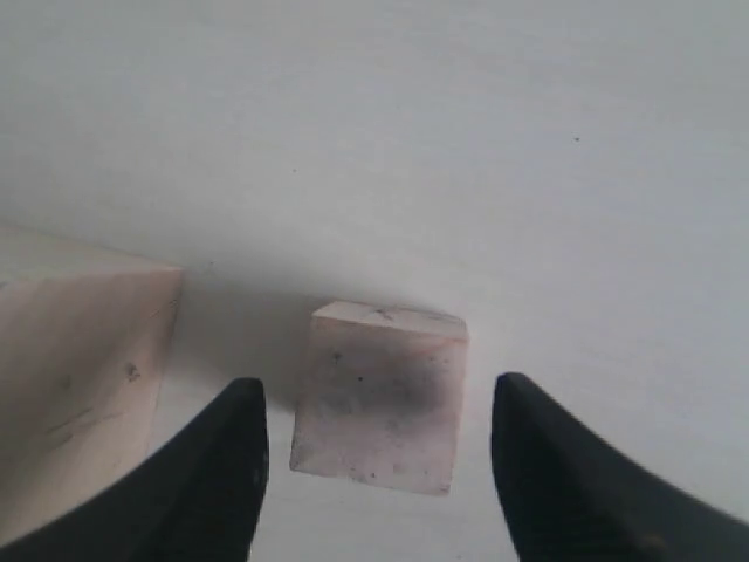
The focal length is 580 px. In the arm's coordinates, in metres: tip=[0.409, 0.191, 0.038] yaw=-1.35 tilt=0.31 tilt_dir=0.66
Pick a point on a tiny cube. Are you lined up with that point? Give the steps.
Tiny cube: at (377, 404)
Where the gripper would land: (389, 389)
Error right in the image ≈ -0.003 m
Error up in the image ≈ -0.003 m
Image right, in the arm's axes = (cos(yaw), sin(yaw)) = (cos(-1.35), sin(-1.35)) = (0.219, -0.976)
Image up, in the arm's axes = (-sin(yaw), cos(yaw)) = (0.976, 0.219)
Move = error right · image right + error up · image up = -0.003 · (0.219, -0.976) + (-0.003) · (0.976, 0.219) = (-0.004, 0.002) m
Target = tip + move = (0.409, 0.191) + (-0.004, 0.002) = (0.405, 0.193) m
Distance to move = √((-0.004)² + 0.002²) = 0.004 m
Lined up (within 0.02 m)? 0.004 < 0.02, so yes
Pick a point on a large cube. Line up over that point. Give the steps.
Large cube: at (70, 375)
Where the gripper would land: (389, 389)
Error right in the image ≈ -0.081 m
Error up in the image ≈ 0.002 m
Image right, in the arm's axes = (cos(yaw), sin(yaw)) = (cos(-1.35), sin(-1.35)) = (0.219, -0.976)
Image up, in the arm's axes = (-sin(yaw), cos(yaw)) = (0.976, 0.219)
Move = error right · image right + error up · image up = -0.081 · (0.219, -0.976) + 0.002 · (0.976, 0.219) = (-0.016, 0.079) m
Target = tip + move = (0.409, 0.191) + (-0.016, 0.079) = (0.393, 0.270) m
Distance to move = √((-0.016)² + 0.079²) = 0.081 m
Lined up before moving (within 0.02 m)? 0.081 ≥ 0.02, so no
